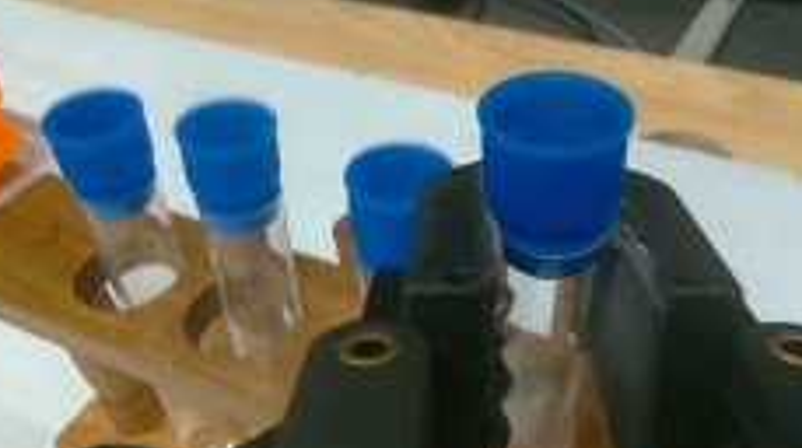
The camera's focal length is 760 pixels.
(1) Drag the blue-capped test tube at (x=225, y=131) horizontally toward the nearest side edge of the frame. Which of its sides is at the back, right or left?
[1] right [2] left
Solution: 1
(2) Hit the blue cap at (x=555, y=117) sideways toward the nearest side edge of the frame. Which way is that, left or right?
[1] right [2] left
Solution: 1
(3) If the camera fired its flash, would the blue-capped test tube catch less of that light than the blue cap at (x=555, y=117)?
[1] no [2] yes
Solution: 2
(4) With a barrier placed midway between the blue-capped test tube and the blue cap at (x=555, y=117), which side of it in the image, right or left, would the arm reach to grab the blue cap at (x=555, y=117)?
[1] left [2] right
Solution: 2
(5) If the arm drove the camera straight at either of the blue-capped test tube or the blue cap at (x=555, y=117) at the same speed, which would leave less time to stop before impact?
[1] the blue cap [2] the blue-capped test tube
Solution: 1
